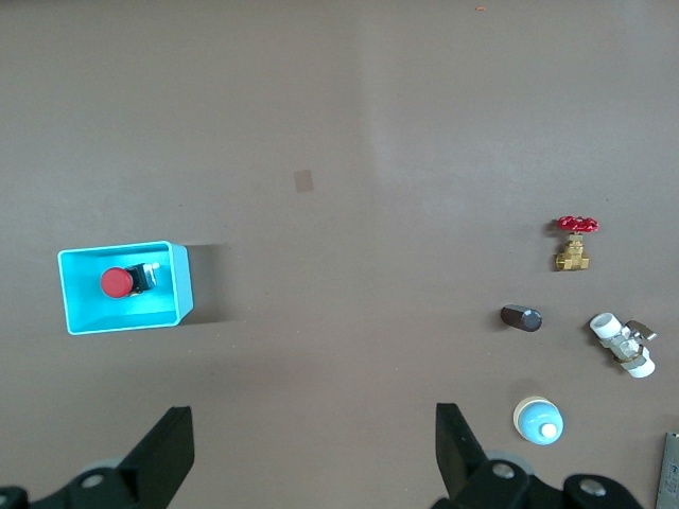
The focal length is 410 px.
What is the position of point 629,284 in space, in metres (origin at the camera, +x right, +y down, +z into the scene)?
(0.414, 0.037, 0.587)

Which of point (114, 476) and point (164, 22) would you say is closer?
point (114, 476)

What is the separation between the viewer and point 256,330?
59.1 centimetres

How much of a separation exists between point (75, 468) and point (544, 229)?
76.7 centimetres

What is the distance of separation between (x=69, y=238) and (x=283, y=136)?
338mm

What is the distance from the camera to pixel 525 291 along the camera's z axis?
58.8cm

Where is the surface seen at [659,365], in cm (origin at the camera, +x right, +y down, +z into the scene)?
(46.2, 15.5, 59.5)

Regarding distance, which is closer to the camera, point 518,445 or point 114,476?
point 114,476

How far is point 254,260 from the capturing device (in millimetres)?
585

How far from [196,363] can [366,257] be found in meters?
0.289

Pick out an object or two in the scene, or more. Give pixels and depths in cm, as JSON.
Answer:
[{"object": "cyan bin", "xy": [116, 249], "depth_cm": 52.9}]

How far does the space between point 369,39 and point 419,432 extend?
56.4 centimetres

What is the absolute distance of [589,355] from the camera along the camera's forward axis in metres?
0.594

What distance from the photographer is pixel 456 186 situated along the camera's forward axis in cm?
57.9

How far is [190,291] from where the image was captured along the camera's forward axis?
579 millimetres

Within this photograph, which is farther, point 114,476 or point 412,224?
point 412,224

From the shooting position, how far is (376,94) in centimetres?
57.1

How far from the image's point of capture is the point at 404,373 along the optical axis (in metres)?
0.595
